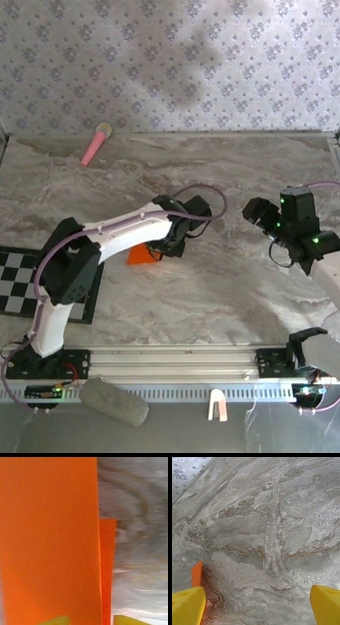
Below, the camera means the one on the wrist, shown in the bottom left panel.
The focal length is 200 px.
the spot at (x=118, y=559) z-depth: 13.0 cm
the spot at (x=101, y=499) rearward offset from the spot at (x=135, y=621): 4.7 cm
camera depth of the spot at (x=152, y=584): 12.7 cm
depth at the spot at (x=139, y=462): 11.6 cm
the spot at (x=166, y=532) distance to camera: 11.9 cm
the spot at (x=129, y=499) depth (from camera): 12.2 cm
